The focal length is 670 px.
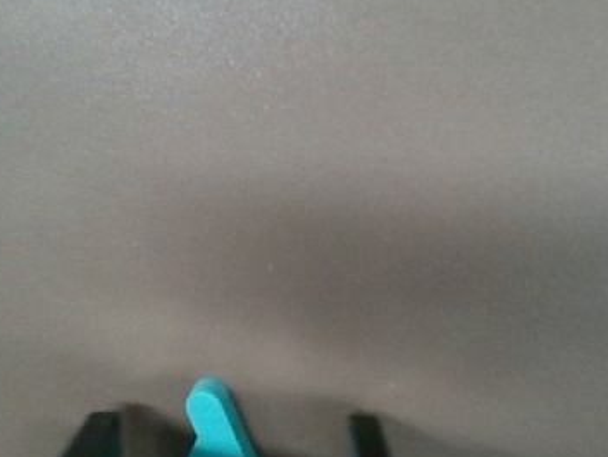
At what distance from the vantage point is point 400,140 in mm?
149

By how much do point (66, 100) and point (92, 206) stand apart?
0.082 ft

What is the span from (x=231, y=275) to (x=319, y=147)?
3.6 centimetres

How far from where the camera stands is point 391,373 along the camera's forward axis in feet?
0.520

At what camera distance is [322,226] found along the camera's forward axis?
154 mm

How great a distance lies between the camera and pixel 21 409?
165mm

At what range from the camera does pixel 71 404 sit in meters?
0.164

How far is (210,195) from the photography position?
15.4cm

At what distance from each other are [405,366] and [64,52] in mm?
107

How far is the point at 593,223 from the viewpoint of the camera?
15.0 cm

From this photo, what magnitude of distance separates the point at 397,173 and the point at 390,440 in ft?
0.210

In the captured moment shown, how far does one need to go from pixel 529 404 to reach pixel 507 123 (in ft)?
0.214

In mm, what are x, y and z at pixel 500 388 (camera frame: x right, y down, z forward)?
(46, 37, 158)

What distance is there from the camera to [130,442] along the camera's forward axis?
0.165 metres

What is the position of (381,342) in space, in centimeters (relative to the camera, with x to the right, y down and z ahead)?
(1.8, 2.6, 15.7)

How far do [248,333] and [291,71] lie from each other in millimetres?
62

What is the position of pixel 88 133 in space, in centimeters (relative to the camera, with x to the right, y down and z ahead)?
(-5.0, -2.2, 15.3)

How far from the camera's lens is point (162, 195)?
154mm
